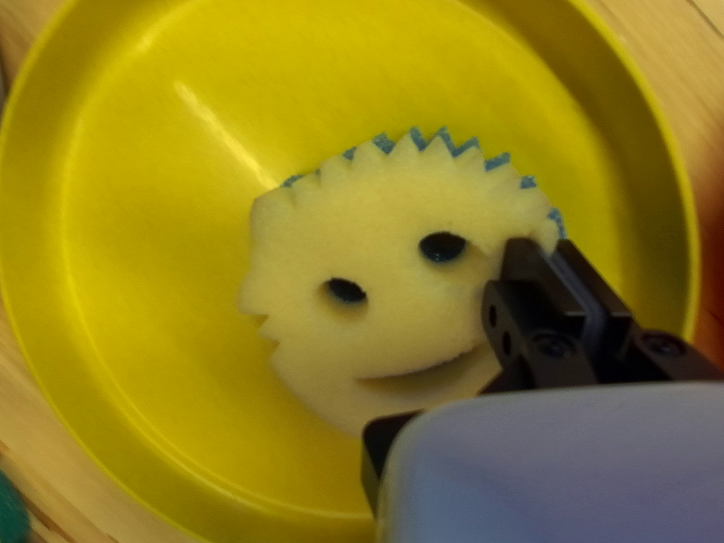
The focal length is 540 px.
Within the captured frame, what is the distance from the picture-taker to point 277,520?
0.797 feet

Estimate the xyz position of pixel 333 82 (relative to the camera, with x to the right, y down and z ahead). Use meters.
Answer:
(-0.010, -0.066, 0.188)

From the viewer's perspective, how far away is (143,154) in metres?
0.204

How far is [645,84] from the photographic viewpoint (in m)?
0.158

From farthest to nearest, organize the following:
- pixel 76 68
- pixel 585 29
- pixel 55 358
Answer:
1. pixel 55 358
2. pixel 76 68
3. pixel 585 29

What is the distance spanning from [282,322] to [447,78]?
3.85 inches

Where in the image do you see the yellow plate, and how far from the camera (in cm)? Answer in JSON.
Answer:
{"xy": [142, 252], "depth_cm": 21.8}

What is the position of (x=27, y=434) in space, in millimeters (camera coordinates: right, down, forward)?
(-171, 83, 261)

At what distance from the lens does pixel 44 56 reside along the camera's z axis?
178mm

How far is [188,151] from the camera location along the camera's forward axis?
7.95 inches

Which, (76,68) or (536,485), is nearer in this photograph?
(536,485)

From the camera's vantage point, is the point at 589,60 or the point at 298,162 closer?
the point at 589,60

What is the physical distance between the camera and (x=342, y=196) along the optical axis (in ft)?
0.504

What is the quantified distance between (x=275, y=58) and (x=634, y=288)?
0.148m

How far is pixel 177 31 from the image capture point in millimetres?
189

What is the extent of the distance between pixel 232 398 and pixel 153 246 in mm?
75

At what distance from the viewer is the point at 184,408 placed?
9.35 inches
